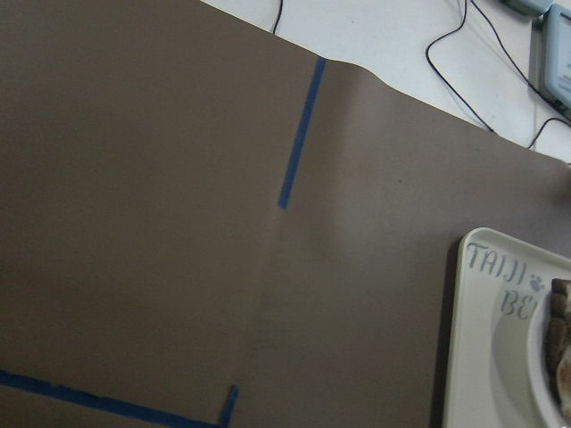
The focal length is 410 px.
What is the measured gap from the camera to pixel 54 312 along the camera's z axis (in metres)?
0.326

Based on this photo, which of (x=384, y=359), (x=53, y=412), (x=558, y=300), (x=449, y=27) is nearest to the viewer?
(x=53, y=412)

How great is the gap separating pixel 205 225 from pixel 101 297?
105 millimetres

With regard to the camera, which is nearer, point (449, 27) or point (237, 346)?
point (237, 346)

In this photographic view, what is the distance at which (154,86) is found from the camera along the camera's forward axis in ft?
1.319

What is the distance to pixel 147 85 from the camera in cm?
40.1

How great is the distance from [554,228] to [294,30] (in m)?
0.426

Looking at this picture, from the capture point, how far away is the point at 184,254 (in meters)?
0.366

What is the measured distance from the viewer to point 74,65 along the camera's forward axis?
38.5 cm

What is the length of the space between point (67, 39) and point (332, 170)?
284mm

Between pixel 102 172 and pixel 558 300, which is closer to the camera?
pixel 102 172

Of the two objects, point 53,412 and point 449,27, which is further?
point 449,27

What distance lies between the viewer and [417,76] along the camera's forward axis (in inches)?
25.08

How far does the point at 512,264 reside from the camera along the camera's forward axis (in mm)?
465

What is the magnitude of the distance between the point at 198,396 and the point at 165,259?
0.116 meters

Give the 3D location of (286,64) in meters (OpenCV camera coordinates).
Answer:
(0.001, -0.166, 0.453)

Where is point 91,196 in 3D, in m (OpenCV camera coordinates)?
(-0.168, -0.017, 0.358)

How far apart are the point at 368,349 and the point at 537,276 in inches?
9.07

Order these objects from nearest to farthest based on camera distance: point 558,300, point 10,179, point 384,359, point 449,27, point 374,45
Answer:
point 10,179 < point 384,359 < point 558,300 < point 374,45 < point 449,27

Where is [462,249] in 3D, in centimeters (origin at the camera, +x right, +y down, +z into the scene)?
(18.7, 3.5, 44.0)

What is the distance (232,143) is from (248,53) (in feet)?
0.353

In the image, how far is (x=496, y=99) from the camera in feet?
2.216

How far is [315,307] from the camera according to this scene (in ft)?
1.268
